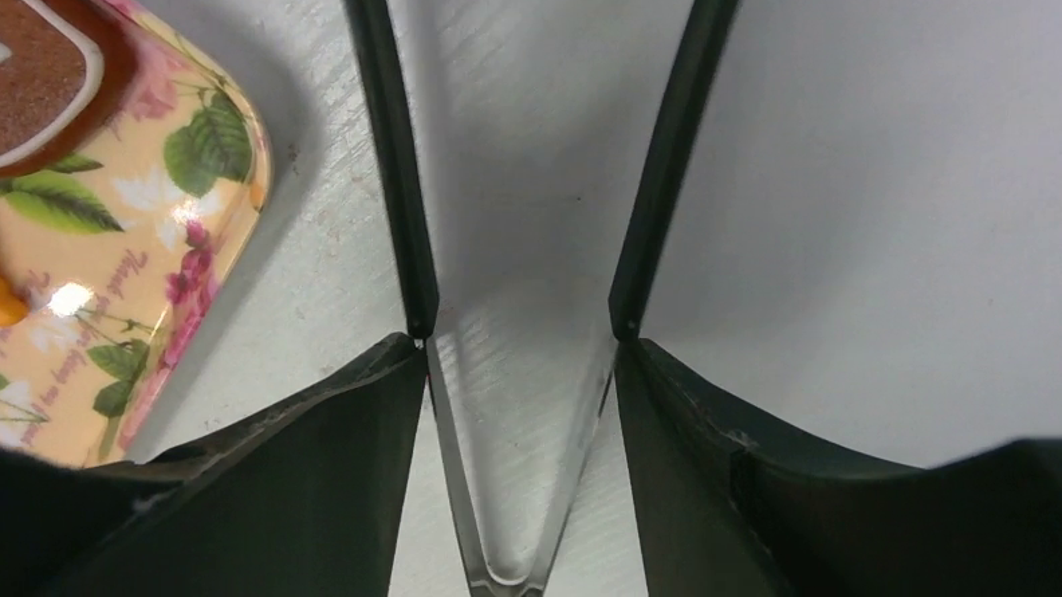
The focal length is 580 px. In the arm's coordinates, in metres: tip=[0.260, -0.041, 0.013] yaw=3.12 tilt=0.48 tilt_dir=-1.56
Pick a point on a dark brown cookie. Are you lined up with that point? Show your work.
Dark brown cookie: at (50, 57)
Spot straight below the gripper: (518, 333)
Gap right in the image: about -0.096 m
Gap up in the image: about 0.070 m
Image right, in the arm's axes = (cos(yaw), sin(yaw)) = (cos(3.12), sin(3.12)) = (-1.000, 0.022)
Image up, in the arm's axes = (-sin(yaw), cos(yaw)) = (-0.022, -1.000)
Move = gap right * image right + gap up * image up = -0.096 * (-1.000, 0.022) + 0.070 * (-0.022, -1.000) = (0.094, -0.072) m
Goal = tip + move = (0.260, -0.041) + (0.094, -0.072) = (0.354, -0.113) m
Distance to move = sqrt(0.094^2 + (-0.072)^2) = 0.118 m
Lined up (within 0.02 m)? 0.118 >= 0.02, so no
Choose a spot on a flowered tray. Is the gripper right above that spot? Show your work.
Flowered tray: at (121, 228)
Spot straight below the gripper: (518, 333)
Gap right in the image: about -0.098 m
Gap up in the image: about 0.030 m
Image right, in the arm's axes = (cos(yaw), sin(yaw)) = (cos(3.12), sin(3.12)) = (-1.000, 0.022)
Image up, in the arm's axes = (-sin(yaw), cos(yaw)) = (-0.022, -1.000)
Move = gap right * image right + gap up * image up = -0.098 * (-1.000, 0.022) + 0.030 * (-0.022, -1.000) = (0.097, -0.032) m
Goal = tip + move = (0.260, -0.041) + (0.097, -0.032) = (0.357, -0.073) m
Distance to move = sqrt(0.097^2 + (-0.032)^2) = 0.102 m
Lined up (within 0.02 m)? 0.102 >= 0.02, so no
